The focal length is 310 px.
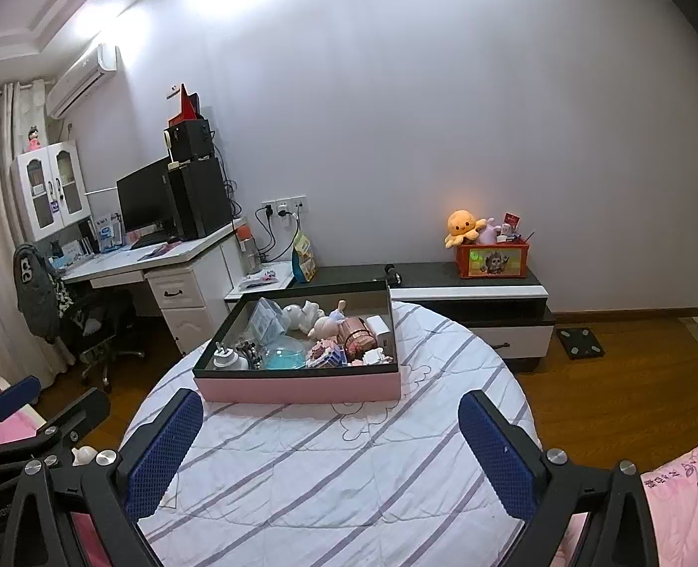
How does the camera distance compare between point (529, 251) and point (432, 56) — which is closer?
point (432, 56)

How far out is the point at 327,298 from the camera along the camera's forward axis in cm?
56.8

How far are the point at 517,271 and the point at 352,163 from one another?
0.919 m

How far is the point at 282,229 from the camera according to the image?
62.58 inches

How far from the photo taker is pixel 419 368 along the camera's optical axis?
1.346ft

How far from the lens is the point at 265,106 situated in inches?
52.17

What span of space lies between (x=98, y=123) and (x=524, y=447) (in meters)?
2.626

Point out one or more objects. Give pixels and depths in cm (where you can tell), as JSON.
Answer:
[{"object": "white plug adapter", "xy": [228, 359], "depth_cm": 39.7}, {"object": "pink block model", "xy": [327, 353], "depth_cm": 40.4}, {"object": "white striped cloth", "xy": [334, 487], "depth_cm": 25.9}, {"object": "blue-tinted clear dome", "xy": [287, 356]}]

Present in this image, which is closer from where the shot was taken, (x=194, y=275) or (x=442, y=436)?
(x=442, y=436)

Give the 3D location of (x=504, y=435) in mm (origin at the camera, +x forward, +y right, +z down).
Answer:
(77, 49, 45)

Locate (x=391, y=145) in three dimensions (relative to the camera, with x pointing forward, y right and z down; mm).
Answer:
(1335, 208, -650)

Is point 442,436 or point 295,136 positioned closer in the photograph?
point 442,436

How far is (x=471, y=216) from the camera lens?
1266 millimetres

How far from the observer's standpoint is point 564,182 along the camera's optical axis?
4.011ft

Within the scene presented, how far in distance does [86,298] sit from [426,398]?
1.948 meters

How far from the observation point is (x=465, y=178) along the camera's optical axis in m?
1.337

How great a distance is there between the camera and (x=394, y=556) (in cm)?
18.2

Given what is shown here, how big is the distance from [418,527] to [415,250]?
1.407 metres
